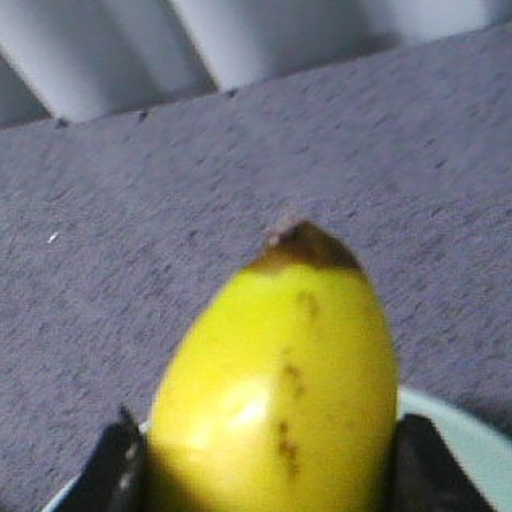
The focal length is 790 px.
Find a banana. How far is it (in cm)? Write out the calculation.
Position in the image: (275, 398)
Edges: (148, 435), (386, 461)
Apparent span = sqrt((386 - 148)^2 + (461 - 435)^2) = 239 px
Physical span ≈ 3.0 cm
Depth = focal length * physical span / apparent span = 790 * 3.0 / 239 = 9.9 cm
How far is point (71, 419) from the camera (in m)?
0.388
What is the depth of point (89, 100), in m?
0.547
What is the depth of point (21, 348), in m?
0.432
